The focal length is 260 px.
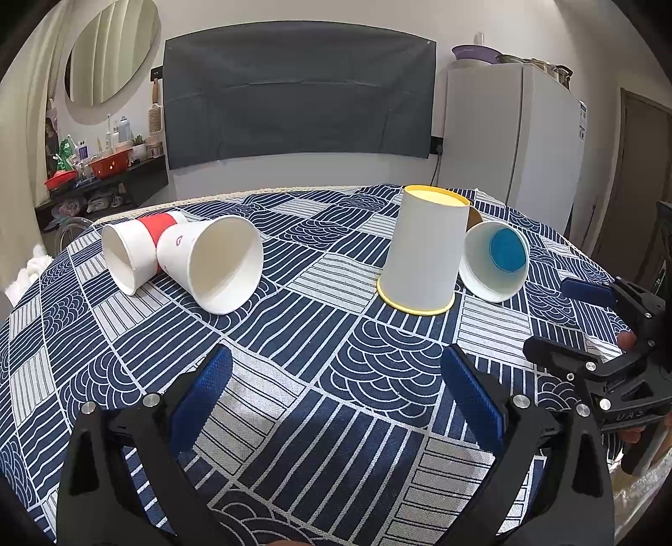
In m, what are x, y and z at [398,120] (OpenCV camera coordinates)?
(0.272, -0.659, 0.951)

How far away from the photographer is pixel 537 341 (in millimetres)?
118

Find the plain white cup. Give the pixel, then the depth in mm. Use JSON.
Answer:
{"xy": [213, 269], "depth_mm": 193}

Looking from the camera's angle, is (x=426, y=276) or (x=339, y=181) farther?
(x=339, y=181)

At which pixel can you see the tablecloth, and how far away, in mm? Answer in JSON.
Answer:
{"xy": [336, 378], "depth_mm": 149}

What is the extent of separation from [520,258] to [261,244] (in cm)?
25.4

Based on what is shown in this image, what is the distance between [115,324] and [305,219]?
0.895 ft

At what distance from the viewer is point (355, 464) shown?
10.3 centimetres

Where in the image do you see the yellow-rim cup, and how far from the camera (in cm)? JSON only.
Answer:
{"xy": [424, 252], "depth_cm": 17.9}

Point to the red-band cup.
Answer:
[134,248]

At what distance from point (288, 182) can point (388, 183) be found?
446mm

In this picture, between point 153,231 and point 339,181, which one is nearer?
point 153,231

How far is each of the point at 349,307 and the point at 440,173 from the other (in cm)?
114.0

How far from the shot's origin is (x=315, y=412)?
129mm

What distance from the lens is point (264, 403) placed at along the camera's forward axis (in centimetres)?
13.1

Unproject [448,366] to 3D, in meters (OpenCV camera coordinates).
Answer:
(0.051, 0.042, 0.103)

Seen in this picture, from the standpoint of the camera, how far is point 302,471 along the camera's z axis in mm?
98

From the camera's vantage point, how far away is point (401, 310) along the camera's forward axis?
0.669 ft

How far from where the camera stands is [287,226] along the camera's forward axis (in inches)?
13.13

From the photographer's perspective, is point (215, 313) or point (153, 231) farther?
point (153, 231)

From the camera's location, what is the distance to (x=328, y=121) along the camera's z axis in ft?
2.98

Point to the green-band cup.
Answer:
(493, 267)
